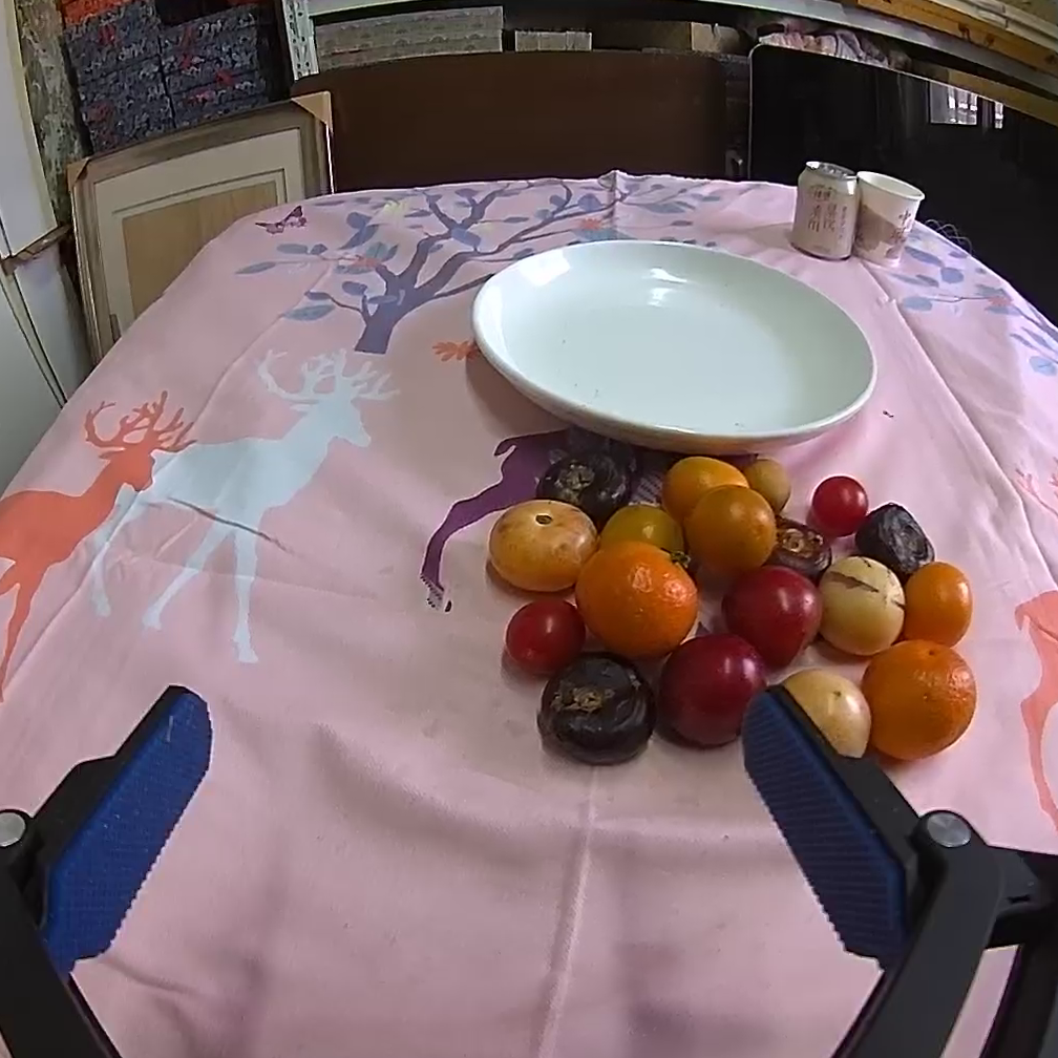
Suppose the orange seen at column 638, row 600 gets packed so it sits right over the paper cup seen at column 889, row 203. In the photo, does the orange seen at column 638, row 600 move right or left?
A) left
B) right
B) right
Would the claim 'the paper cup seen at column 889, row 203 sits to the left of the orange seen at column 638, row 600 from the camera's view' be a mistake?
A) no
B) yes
B) yes
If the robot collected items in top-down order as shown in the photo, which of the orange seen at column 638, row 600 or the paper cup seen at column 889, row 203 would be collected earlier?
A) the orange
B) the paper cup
B) the paper cup
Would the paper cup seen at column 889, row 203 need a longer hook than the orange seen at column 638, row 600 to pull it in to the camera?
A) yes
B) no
A) yes
